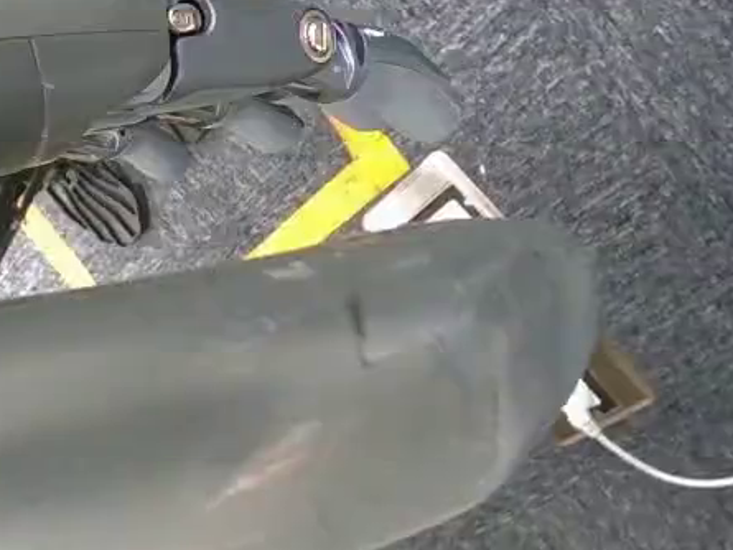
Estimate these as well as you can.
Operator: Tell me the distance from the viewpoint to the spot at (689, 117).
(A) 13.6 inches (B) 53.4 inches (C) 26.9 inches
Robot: (C) 26.9 inches
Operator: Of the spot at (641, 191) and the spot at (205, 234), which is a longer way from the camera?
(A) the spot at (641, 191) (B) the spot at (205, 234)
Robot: (B) the spot at (205, 234)
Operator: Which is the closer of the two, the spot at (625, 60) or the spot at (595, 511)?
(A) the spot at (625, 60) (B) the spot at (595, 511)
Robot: (A) the spot at (625, 60)
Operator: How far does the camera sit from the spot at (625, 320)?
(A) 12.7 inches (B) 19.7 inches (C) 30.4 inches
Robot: (C) 30.4 inches
